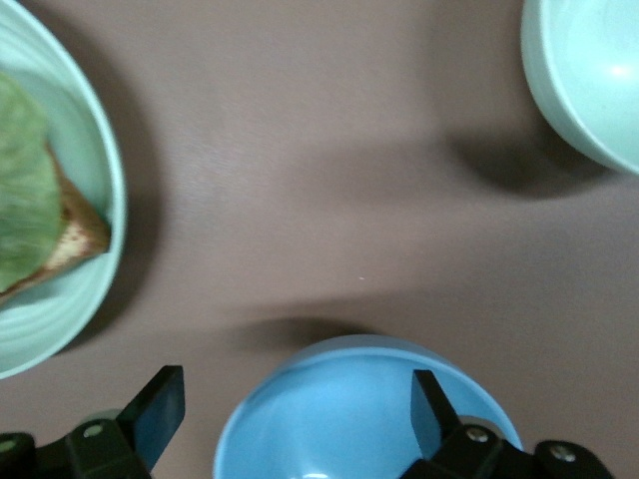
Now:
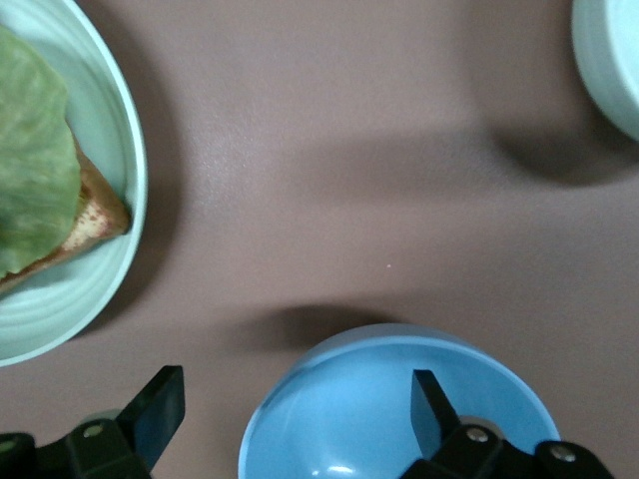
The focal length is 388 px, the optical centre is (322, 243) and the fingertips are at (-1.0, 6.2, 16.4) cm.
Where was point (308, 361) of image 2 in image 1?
[285, 369]
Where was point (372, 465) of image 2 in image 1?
[352, 471]
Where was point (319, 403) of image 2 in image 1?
[296, 412]
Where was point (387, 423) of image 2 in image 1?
[367, 431]
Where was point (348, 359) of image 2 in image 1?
[326, 368]
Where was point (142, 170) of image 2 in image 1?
[119, 191]
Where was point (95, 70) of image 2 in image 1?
[75, 97]
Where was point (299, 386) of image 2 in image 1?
[277, 394]
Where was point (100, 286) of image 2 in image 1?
[83, 303]
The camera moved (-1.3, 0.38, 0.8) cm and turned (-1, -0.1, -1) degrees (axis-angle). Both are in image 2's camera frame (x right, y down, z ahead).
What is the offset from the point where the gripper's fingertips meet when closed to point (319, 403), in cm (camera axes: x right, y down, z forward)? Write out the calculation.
Same point in image 1: (296, 412)
Lens distortion: small
Without the rotation = (296, 412) rotated by (1, 0.1, 1) degrees = (294, 404)
Parallax in x = 294 − 319 = -25 px
Pixels from centre = 294 − 322 = -28 px
Depth = (focal length × move right − pixels from centre × move ahead) ÷ parallax = (388 × (-1.3) − (-28) × 0.8) ÷ (-25) = (-504.4 − (-22.4)) ÷ (-25) = -482 ÷ (-25) = 19.3 cm
Right of the camera = (x − centre x) × depth ÷ focal length = (319 − 322) × 19.3 ÷ 388 = -0.1 cm
Down from the camera = (y − centre y) × depth ÷ focal length = (403 − 243) × 19.3 ÷ 388 = 8.0 cm
Offset = (right, down, depth) − fingertips = (-0.1, 8.0, 19.3) − (-1.0, 6.2, 16.4) = (0.9, 1.8, 2.9) cm
Is that point where the fingertips would close? no
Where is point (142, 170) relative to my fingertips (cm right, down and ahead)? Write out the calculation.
Same point in image 1: (119, 191)
Lens distortion: small
Without the rotation = (119, 191) rotated by (1, 0.1, 1) degrees = (120, 181)
Parallax in x = 120 − 142 = -22 px
Pixels from centre = 120 − 322 = -202 px
Depth = (focal length × move right − pixels from centre × move ahead) ÷ parallax = (388 × (-1.3) − (-202) × 0.8) ÷ (-22) = (-504.4 − (-161.6)) ÷ (-22) = -342.8 ÷ (-22) = 15.6 cm
Right of the camera = (x − centre x) × depth ÷ focal length = (142 − 322) × 15.6 ÷ 388 = -7.2 cm
Down from the camera = (y − centre y) × depth ÷ focal length = (170 − 243) × 15.6 ÷ 388 = -2.9 cm
Offset = (right, down, depth) − fingertips = (-7.2, -2.9, 15.6) − (-1.0, 6.2, 16.4) = (-6.2, -9.1, -0.8) cm
Is that point where the fingertips would close? no
